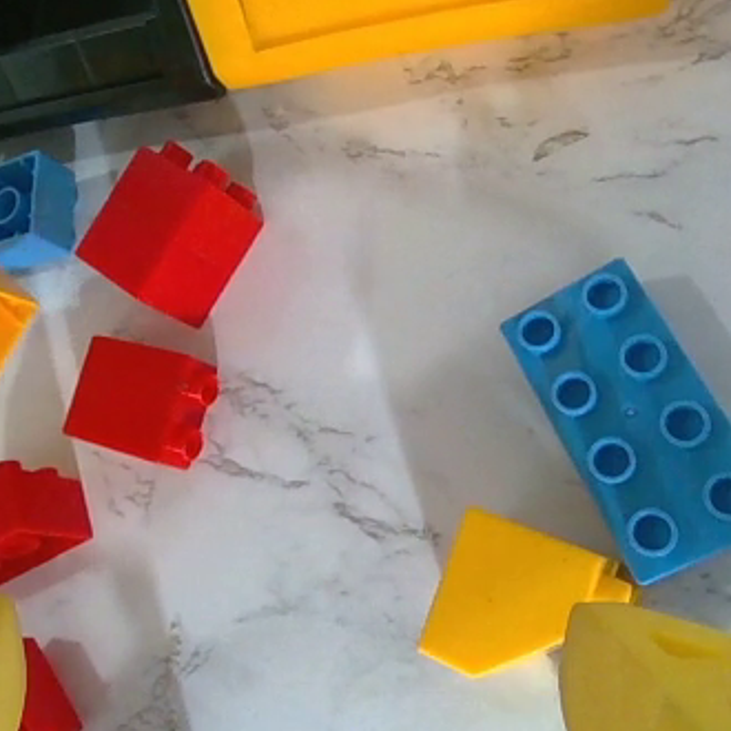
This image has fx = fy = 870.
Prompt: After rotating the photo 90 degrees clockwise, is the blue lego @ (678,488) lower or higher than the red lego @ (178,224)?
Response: Lower.

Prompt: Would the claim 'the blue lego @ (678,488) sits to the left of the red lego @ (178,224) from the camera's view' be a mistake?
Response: Yes.

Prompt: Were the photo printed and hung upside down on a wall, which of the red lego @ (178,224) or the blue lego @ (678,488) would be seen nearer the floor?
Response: The red lego.

